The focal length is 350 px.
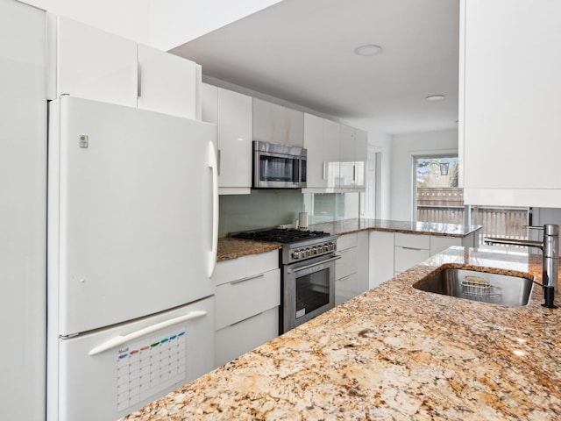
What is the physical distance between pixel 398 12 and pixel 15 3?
1789mm

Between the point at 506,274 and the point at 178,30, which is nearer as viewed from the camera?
the point at 506,274

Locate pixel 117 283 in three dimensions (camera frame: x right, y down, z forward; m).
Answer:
(-0.73, 0.33, 1.58)

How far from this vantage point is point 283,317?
9.23ft

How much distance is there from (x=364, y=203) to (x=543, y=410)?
5187 mm

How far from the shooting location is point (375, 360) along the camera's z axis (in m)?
0.89

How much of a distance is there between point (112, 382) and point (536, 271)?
212 centimetres

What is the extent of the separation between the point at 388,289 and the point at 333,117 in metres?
3.68

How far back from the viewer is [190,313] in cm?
188

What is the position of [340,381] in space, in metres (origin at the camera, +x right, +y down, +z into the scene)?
(0.14, 0.39, 0.79)

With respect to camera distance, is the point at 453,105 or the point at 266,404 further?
the point at 453,105

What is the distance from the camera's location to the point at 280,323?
9.30ft

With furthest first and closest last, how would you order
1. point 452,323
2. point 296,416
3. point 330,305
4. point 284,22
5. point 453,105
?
point 453,105
point 330,305
point 284,22
point 452,323
point 296,416

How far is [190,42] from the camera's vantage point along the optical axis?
2.34 m

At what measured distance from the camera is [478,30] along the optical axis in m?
0.97

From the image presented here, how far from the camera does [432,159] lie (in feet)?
20.1

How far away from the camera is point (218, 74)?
3.01 metres

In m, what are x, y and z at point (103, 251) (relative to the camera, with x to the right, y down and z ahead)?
(-0.77, 0.18, 1.53)

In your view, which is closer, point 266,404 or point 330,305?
point 266,404

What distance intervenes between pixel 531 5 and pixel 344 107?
3.47 metres

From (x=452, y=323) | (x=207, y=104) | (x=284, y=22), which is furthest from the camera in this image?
(x=207, y=104)

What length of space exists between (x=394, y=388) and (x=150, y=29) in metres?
2.74

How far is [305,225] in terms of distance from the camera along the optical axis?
388 cm
